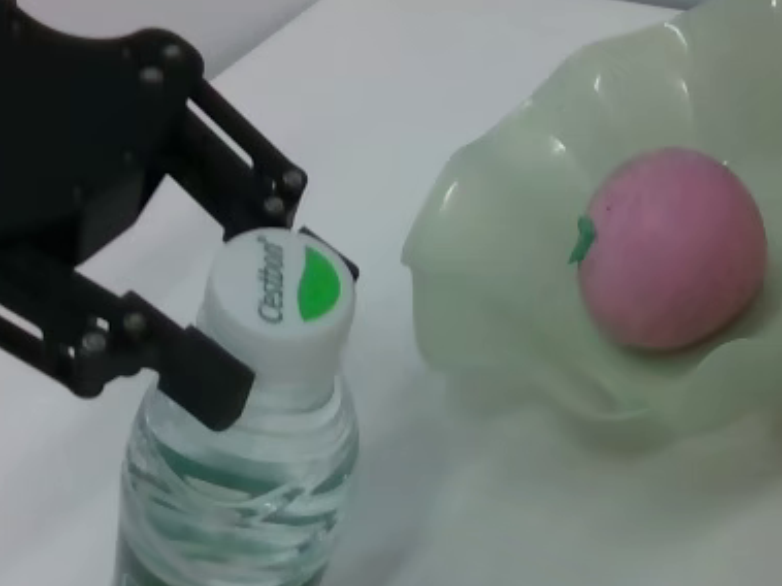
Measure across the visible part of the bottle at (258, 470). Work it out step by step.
True span ≈ 5.7 cm
Edges: (127, 440), (349, 491)
Span in pixels = √((349 - 127)² + (491 - 440)²) = 228 px
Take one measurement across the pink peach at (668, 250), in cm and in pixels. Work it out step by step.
True span ≈ 6.3 cm
Edges: (582, 294), (757, 206)
Span in pixels = √((757 - 582)² + (294 - 206)²) = 196 px
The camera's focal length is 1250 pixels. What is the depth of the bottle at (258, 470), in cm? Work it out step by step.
Depth = focal length × true span / span in pixels = 1250 × 5.7 / 228 = 31.2 cm
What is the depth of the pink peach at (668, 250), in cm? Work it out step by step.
Depth = focal length × true span / span in pixels = 1250 × 6.3 / 196 = 40.2 cm
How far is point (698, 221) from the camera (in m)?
0.392
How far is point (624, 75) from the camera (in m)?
0.487
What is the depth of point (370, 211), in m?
0.593
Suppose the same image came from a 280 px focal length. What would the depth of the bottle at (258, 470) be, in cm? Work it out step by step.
Depth = focal length × true span / span in pixels = 280 × 5.7 / 228 = 7.0 cm
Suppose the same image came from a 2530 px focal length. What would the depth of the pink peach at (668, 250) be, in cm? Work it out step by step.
Depth = focal length × true span / span in pixels = 2530 × 6.3 / 196 = 81.3 cm
